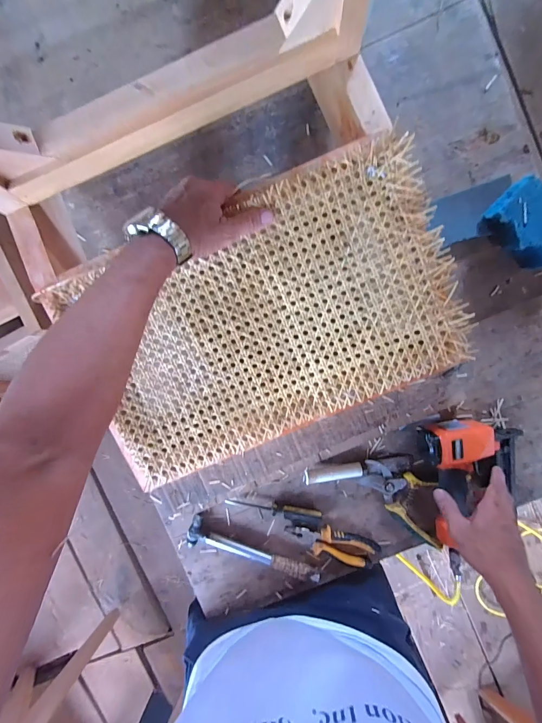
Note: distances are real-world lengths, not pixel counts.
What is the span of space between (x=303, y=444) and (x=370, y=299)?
22.7cm

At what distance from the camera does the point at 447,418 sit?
1.813ft

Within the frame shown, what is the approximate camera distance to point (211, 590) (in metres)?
0.578

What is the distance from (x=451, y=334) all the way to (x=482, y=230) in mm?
217

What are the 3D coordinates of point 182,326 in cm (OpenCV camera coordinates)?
(-11.6, -4.7, 43.1)

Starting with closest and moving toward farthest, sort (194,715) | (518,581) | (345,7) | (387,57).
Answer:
(194,715)
(345,7)
(518,581)
(387,57)

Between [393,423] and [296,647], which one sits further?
[393,423]

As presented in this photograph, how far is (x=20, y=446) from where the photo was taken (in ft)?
0.714

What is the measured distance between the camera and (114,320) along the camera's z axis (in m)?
0.284

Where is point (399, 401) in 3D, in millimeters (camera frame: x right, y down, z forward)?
(188, 59, 475)

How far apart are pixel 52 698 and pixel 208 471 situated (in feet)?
3.686

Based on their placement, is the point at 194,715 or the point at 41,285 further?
the point at 41,285

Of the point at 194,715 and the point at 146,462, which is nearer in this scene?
the point at 194,715

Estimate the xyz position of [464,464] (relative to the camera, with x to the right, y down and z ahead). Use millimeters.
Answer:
(303, 161, 509)

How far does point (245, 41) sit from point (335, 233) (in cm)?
22.9

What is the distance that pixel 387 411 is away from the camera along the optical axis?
47.5 centimetres

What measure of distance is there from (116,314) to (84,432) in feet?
0.336

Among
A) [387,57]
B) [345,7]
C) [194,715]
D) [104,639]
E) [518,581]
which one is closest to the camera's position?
[194,715]

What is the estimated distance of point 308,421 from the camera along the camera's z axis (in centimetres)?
44.0

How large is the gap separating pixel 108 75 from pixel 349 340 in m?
0.579

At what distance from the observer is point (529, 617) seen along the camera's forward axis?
0.361m

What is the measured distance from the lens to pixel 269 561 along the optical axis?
0.557 metres

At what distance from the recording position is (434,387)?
0.472 m
